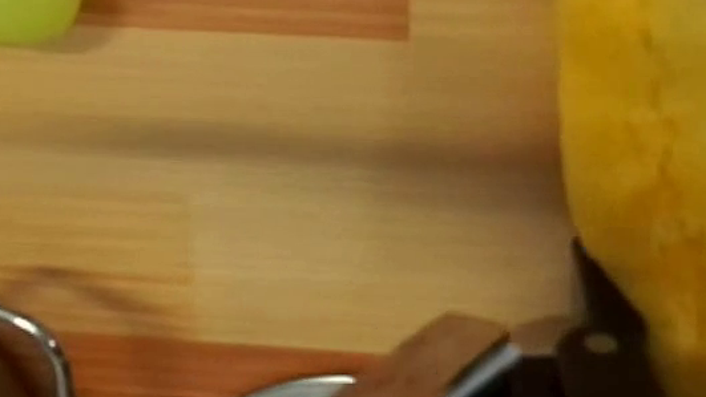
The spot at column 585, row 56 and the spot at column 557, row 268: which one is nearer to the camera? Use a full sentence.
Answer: Comparing the spot at column 585, row 56 and the spot at column 557, row 268, the smaller distance from the camera belongs to the spot at column 585, row 56.
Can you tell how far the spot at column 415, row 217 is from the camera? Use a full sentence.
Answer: The scene depth at the spot at column 415, row 217 is 0.180 m.
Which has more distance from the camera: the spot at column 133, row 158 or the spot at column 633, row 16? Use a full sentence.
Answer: When the spot at column 633, row 16 and the spot at column 133, row 158 are compared by camera distance, the farther is the spot at column 133, row 158.
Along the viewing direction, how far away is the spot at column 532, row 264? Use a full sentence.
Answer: The picture puts the spot at column 532, row 264 at a depth of 0.177 m.
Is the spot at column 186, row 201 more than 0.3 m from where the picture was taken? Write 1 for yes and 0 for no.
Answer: 0
